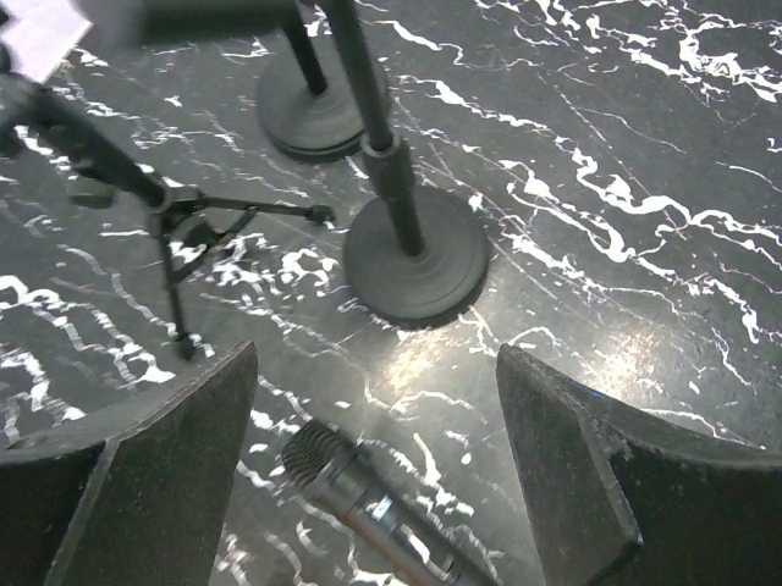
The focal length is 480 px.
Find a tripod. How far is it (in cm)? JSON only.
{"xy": [106, 171], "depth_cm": 24.0}
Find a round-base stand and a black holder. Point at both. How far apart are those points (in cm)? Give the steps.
Round-base stand: at (419, 292), depth ≈ 35.3 cm
Black holder: at (417, 244), depth ≈ 33.7 cm
Difference in the image plane ≈ 3.3 cm
Depth difference = 35.3 − 33.7 = 1.6 cm
Distance = √(difference in the image plane² + depth difference²) = √(3.3² + 1.6²) = 3.7 cm
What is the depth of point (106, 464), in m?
0.069
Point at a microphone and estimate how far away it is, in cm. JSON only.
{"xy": [337, 479], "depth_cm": 29.4}
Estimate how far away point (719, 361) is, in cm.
32.8
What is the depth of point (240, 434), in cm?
13.3
